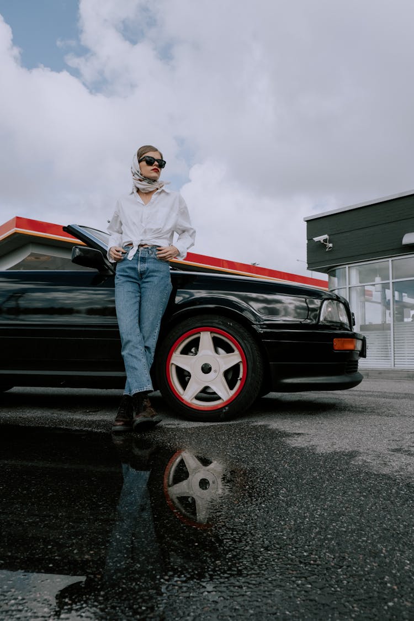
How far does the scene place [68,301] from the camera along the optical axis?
3.29 meters

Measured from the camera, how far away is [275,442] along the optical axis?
247 centimetres

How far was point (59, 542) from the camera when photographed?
1.27 metres

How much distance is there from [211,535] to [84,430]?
160 cm

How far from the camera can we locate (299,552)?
4.00ft

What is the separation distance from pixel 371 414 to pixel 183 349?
4.64ft

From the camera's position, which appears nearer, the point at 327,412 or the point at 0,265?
the point at 327,412

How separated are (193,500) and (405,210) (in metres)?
13.8

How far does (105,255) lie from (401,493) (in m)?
2.48

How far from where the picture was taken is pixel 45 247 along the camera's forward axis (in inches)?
725

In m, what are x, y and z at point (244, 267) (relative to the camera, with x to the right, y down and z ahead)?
(1.60, -1.82, 20.31)

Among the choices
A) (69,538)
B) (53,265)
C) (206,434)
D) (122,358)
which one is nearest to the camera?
(69,538)

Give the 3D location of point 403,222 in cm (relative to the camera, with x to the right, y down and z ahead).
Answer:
(561, -252, 1373)

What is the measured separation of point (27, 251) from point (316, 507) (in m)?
18.8

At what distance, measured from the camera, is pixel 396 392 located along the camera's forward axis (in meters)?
5.11

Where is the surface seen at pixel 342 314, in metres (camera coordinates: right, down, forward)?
(0.99, 0.03, 3.49)

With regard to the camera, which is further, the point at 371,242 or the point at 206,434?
the point at 371,242

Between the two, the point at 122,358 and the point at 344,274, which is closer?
the point at 122,358

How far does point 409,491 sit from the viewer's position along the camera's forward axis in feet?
5.62

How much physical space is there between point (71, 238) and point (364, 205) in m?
10.1

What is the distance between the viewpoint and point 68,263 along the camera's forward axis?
1909cm

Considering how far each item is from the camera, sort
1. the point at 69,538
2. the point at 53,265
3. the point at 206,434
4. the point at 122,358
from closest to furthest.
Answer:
the point at 69,538 → the point at 206,434 → the point at 122,358 → the point at 53,265

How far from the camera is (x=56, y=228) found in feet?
57.1
